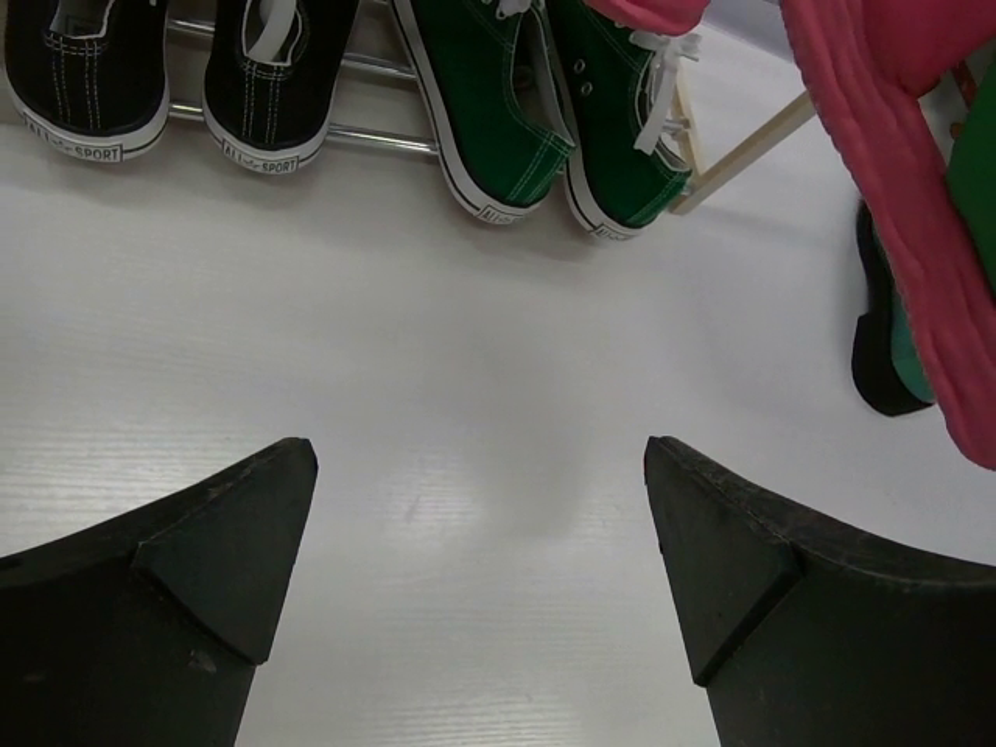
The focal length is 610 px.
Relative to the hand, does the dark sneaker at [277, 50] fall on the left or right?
Left, that's it.

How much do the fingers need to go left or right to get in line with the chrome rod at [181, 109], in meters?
It's 0.174m left.

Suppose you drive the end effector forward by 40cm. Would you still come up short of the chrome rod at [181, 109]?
No

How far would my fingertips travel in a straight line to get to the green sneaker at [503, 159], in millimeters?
Looks like 250mm.

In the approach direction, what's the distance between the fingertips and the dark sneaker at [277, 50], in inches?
About 8.9in, forward only.

